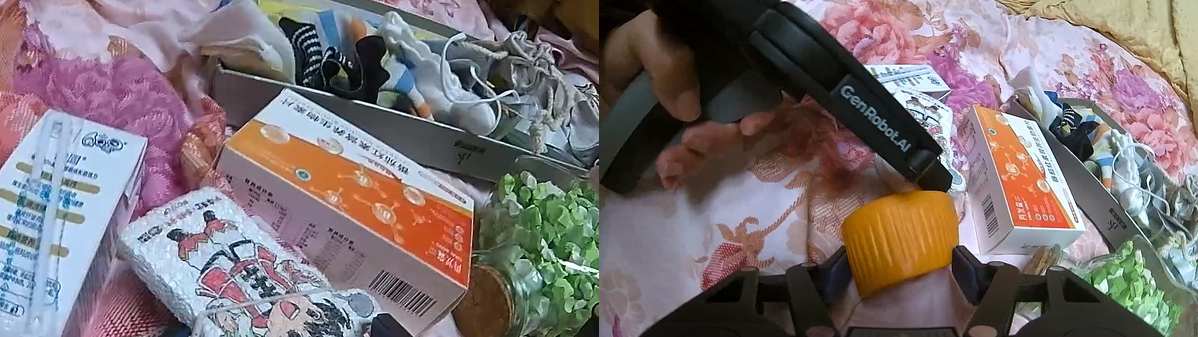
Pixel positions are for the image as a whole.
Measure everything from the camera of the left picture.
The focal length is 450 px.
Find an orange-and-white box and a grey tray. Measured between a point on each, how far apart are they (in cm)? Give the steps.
Orange-and-white box: at (344, 216), depth ≈ 18.6 cm
Grey tray: at (344, 102), depth ≈ 25.0 cm
Difference in the image plane ≈ 6.6 cm
Depth difference = 25.0 - 18.6 = 6.4 cm
Distance = sqrt(difference in the image plane^2 + depth difference^2) = sqrt(6.6^2 + 6.4^2) = 9.2 cm
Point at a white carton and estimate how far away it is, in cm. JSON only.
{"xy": [35, 234], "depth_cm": 13.7}
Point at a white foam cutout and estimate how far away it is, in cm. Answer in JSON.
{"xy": [278, 288], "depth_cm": 14.4}
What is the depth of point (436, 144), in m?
0.28
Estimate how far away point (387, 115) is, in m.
0.26
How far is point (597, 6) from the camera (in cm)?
44.9
